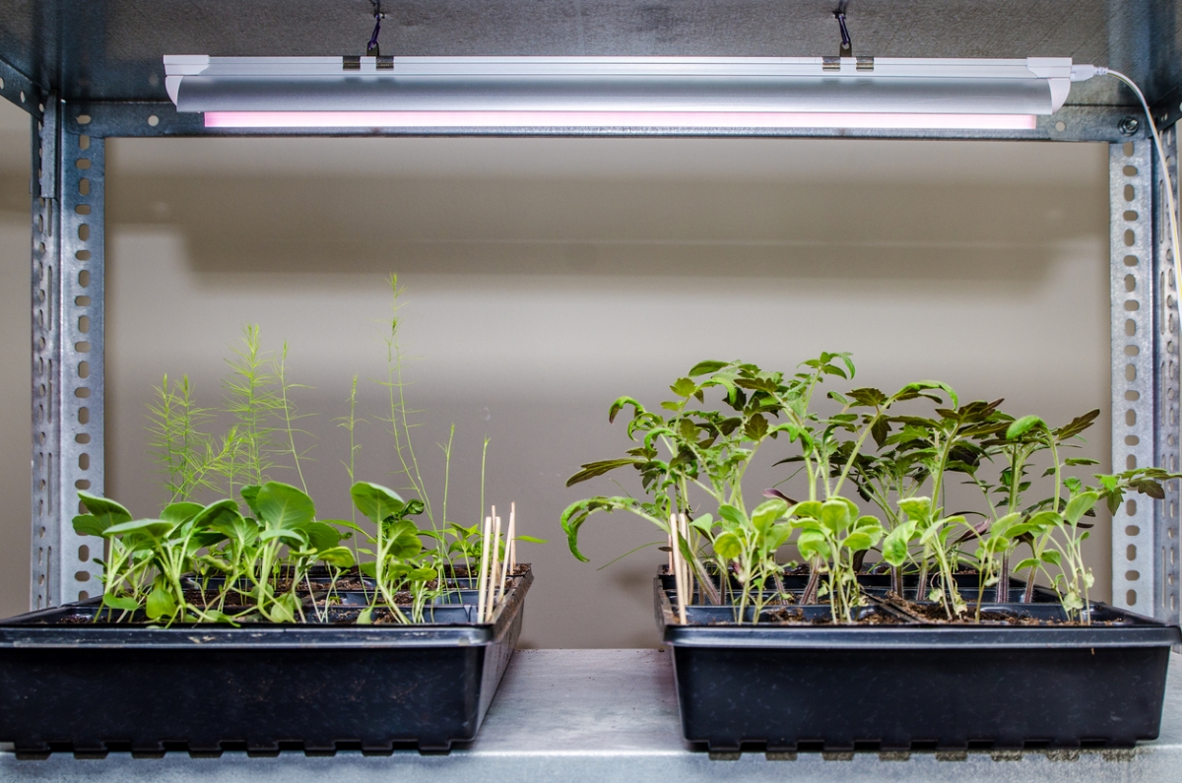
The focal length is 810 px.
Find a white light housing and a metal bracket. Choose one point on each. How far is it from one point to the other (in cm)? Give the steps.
White light housing: pixel (619, 92), depth ~ 49.5 cm
Metal bracket: pixel (65, 360), depth ~ 61.6 cm
Gap in the image plane ~ 44.8 cm
Depth gap = 61.6 - 49.5 = 12.1 cm
Total distance = sqrt(gap in the image plane**2 + depth gap**2) = sqrt(44.8**2 + 12.1**2) = 46.4 cm
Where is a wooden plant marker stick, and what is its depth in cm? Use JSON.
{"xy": [491, 565], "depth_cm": 54.6}
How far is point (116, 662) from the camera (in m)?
0.432
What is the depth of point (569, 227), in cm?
73.1
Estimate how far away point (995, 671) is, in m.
0.434
